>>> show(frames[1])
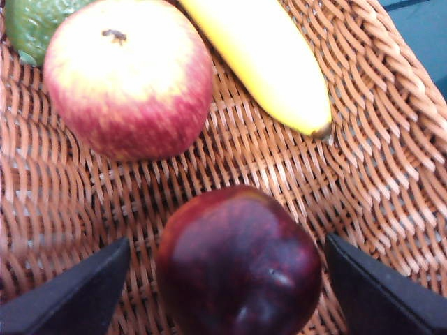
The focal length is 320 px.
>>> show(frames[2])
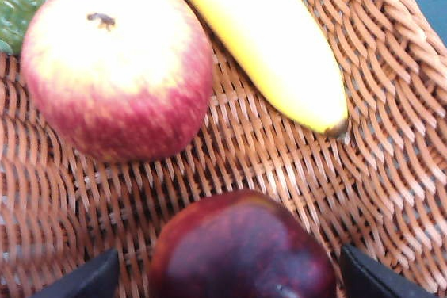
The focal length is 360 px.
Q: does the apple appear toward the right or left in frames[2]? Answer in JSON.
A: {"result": "left"}
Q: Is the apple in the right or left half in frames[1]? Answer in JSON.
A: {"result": "left"}
